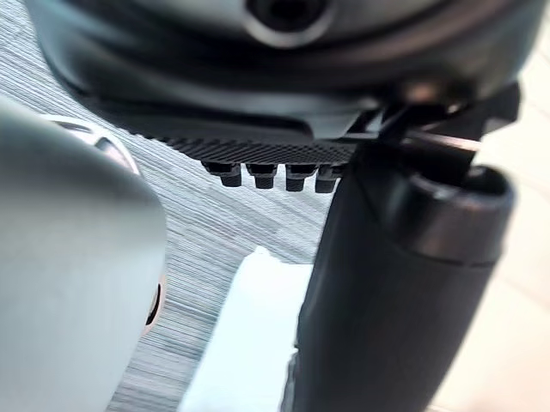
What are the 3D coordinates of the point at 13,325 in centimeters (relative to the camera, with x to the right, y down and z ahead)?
(-7.5, 2.9, 6.8)

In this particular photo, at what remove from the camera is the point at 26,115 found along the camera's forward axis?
0.263 feet

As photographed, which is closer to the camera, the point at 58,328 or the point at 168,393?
the point at 58,328

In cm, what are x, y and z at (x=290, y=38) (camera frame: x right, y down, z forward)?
(0.1, -2.8, 3.9)

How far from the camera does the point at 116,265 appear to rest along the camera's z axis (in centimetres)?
10.7

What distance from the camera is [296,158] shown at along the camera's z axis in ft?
0.267

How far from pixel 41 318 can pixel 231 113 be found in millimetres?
85

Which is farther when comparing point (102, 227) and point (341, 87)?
point (102, 227)

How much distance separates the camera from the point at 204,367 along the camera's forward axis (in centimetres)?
49.9

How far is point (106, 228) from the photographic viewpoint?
0.328 ft

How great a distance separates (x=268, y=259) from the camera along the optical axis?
0.535 meters

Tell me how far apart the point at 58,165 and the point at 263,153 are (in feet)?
0.219

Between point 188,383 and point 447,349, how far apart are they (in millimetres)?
658

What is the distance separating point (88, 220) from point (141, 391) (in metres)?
0.603

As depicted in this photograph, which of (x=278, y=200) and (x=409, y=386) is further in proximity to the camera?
(x=278, y=200)

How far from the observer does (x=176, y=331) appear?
56.2cm

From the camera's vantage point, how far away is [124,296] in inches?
4.51
